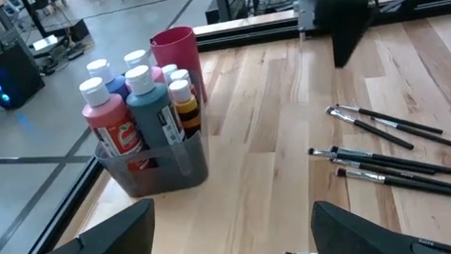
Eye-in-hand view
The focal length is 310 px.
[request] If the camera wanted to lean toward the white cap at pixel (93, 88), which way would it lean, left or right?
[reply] Left.
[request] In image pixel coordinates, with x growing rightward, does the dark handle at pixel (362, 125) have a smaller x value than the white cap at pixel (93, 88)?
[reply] No.
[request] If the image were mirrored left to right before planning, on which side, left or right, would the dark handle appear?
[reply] Left.
